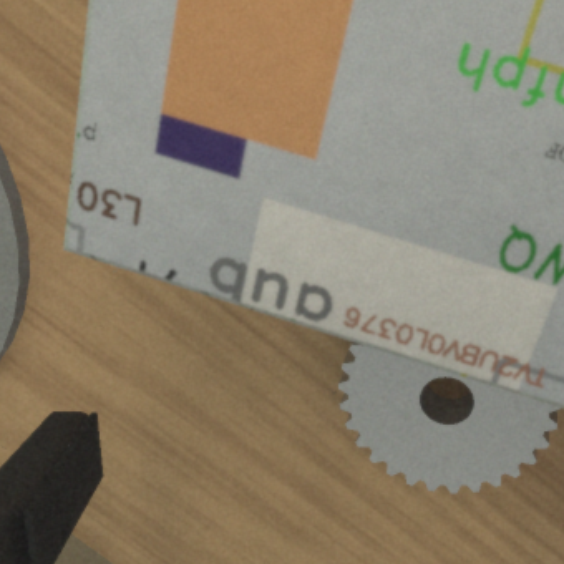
the gear at (440, 423) z-depth (cm) = 15
the spot at pixel (17, 100) camera range (cm) = 16
range to the spot at pixel (12, 304) (cm) = 17
the spot at pixel (267, 515) z distance from camera (cm) = 18
sensor-to-spot at pixel (327, 458) distance (cm) = 17
the spot at pixel (461, 493) camera range (cm) = 16
camera range to the spot at pixel (257, 334) (cm) = 16
